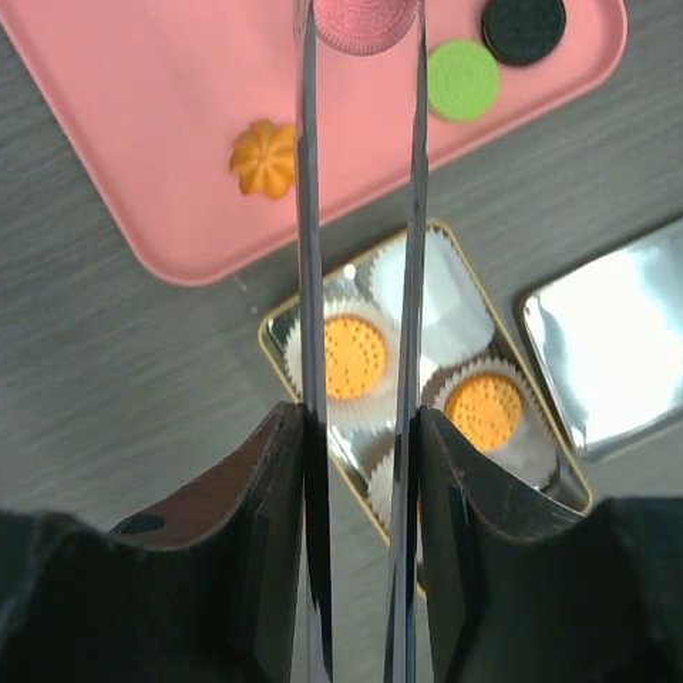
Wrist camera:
For a 18 mm opening, is the green cookie near (x=463, y=78) narrow enough?
=> no
Which is at a greater distance from the camera, the orange flower cookie near (x=265, y=157) or the pink cookie near (x=364, y=22)?
=> Comparing how far the orange flower cookie near (x=265, y=157) and the pink cookie near (x=364, y=22) are from the camera, the farther is the orange flower cookie.
What distance is there between the pink cookie near (x=364, y=22) and the green cookie near (x=463, y=78)?
=> The vector from the pink cookie near (x=364, y=22) to the green cookie near (x=463, y=78) has a length of 164 mm.
